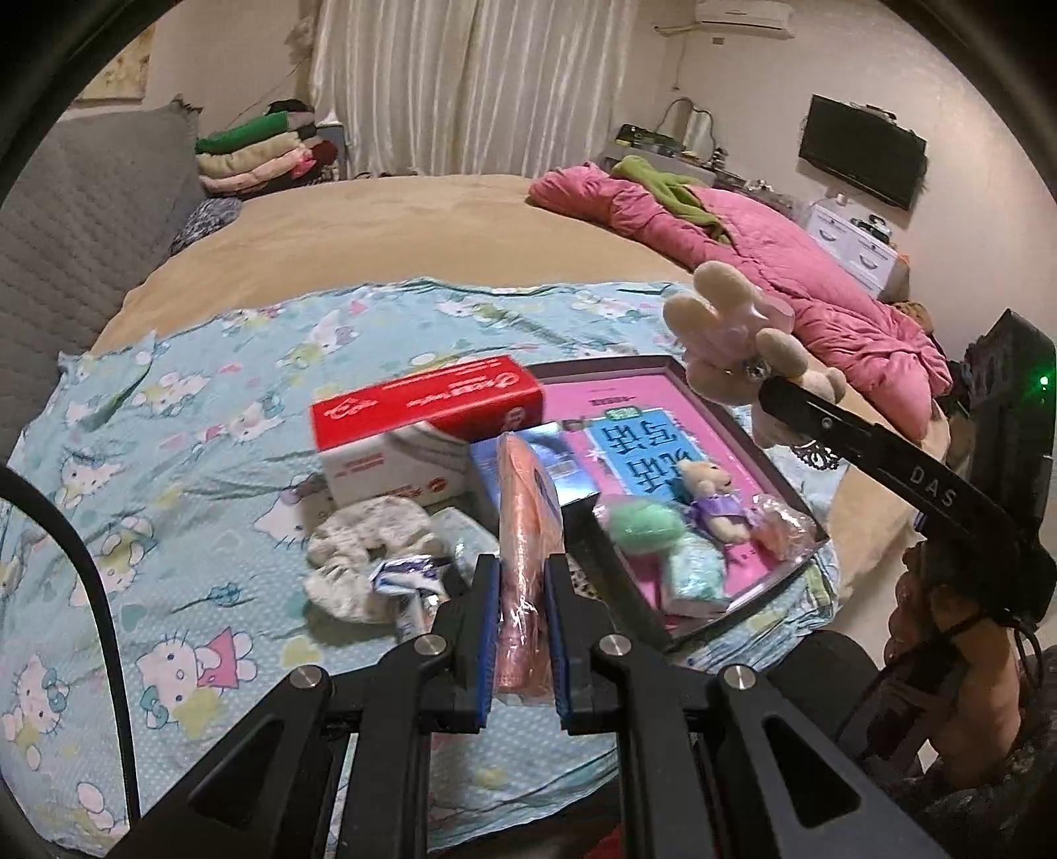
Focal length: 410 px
When the pink quilt at (831,308) and the pale blue cartoon-cat sheet at (199,448) are compared by camera distance, the farther is the pink quilt.
To fit around the box at (398,437), the fingers should spread 10.1 centimetres.
The estimated distance from the pink quilt at (831,308) to the box at (398,437) is 93.6 centimetres.
